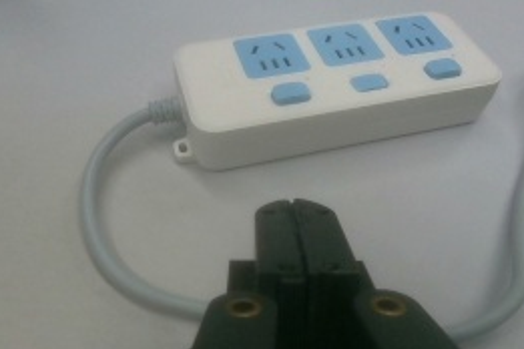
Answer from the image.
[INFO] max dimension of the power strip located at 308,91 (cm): 17
